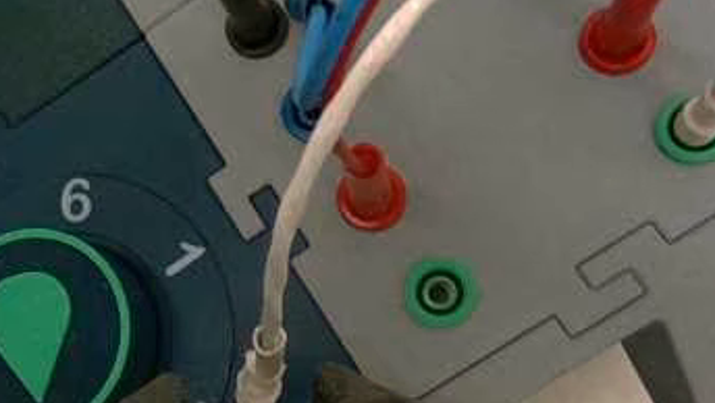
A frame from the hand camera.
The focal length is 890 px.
[INFO] the empty green socket at (x=443, y=291) depth: 17.9 centimeters
[INFO] the green knob at (x=32, y=335) camera range: 16.2 centimeters
[INFO] distance from camera to point (x=19, y=150): 19.2 centimeters
[INFO] point (x=634, y=354) to point (x=19, y=150) dist: 13.9 centimeters
[INFO] measured depth of point (x=391, y=312): 17.8 centimeters
